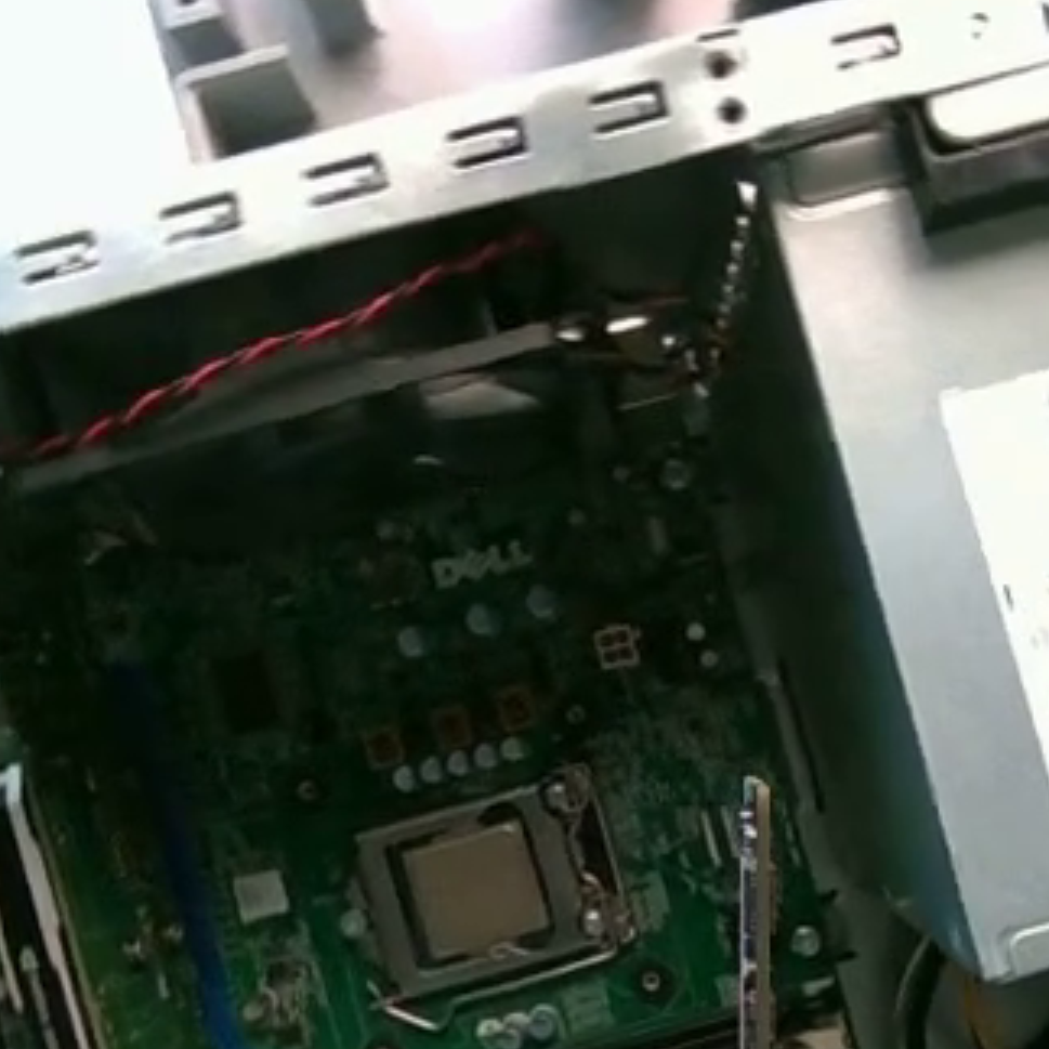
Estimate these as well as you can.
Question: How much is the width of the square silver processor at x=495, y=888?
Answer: about 66 mm

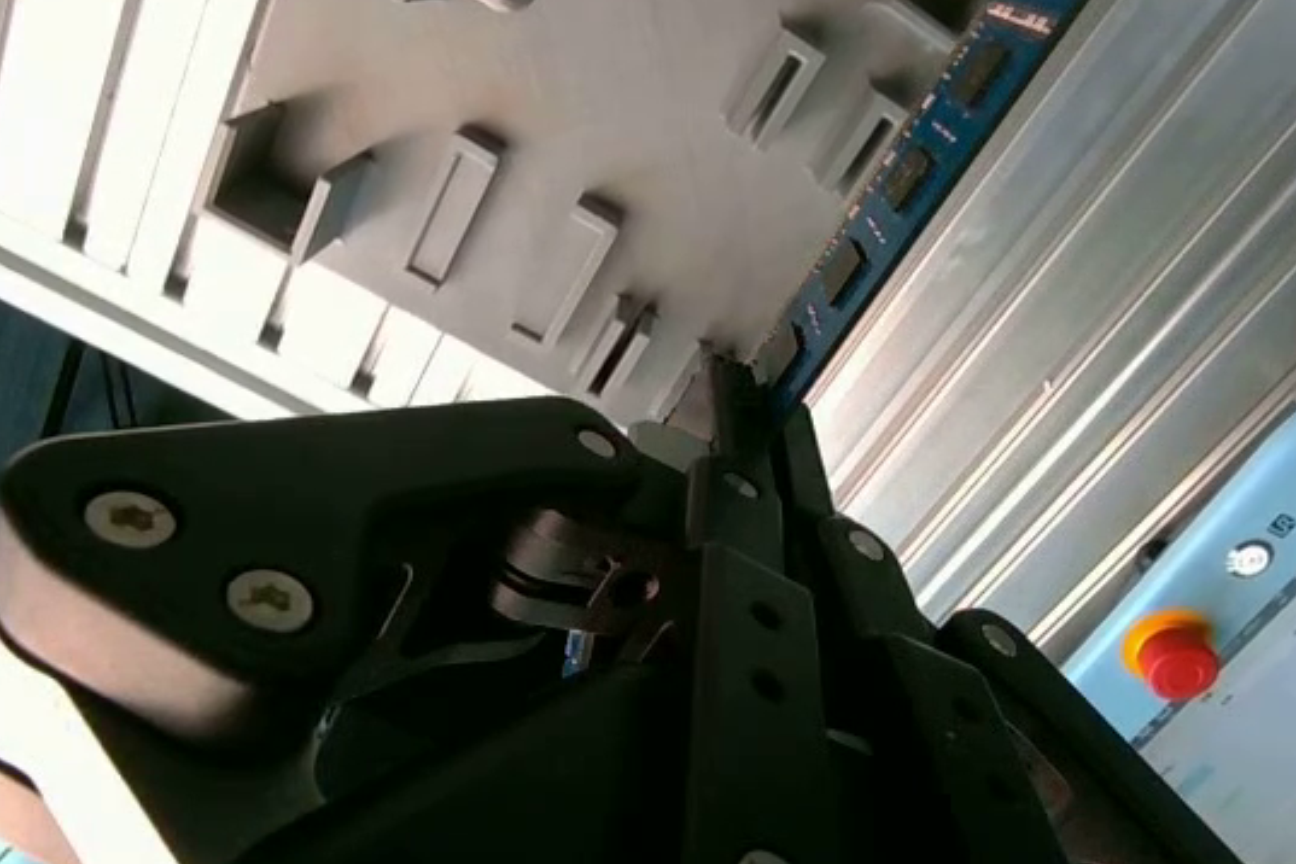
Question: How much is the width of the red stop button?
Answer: about 27 mm

